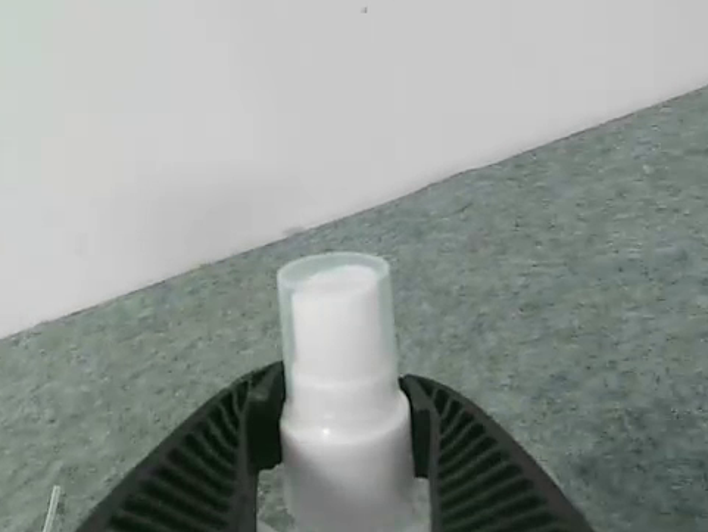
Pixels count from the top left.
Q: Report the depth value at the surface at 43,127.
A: Estimated at 37.3 cm.
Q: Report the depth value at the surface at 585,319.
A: Estimated at 29.9 cm.
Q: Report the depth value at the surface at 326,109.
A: Estimated at 39.6 cm.
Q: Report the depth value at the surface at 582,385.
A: Estimated at 27.5 cm.
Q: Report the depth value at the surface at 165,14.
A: Estimated at 35.5 cm.
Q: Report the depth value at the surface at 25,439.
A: Estimated at 36.1 cm.
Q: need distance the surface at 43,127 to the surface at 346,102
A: Somewhere around 17.1 cm.
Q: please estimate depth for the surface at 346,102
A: Its depth is about 39.6 cm.
